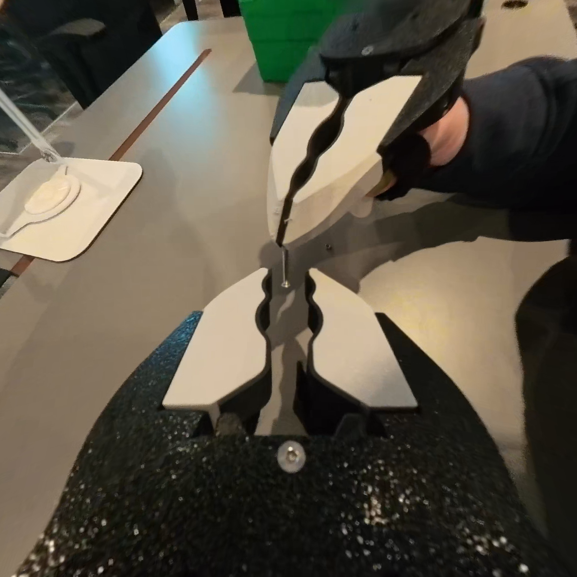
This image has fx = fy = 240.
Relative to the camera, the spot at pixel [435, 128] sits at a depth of 5 inches.
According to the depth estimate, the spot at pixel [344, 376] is 3 inches from the camera.
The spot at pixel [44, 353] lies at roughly 9 inches from the camera.
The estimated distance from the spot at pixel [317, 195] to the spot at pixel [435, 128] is 3 inches.
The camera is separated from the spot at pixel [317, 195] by 4 inches.
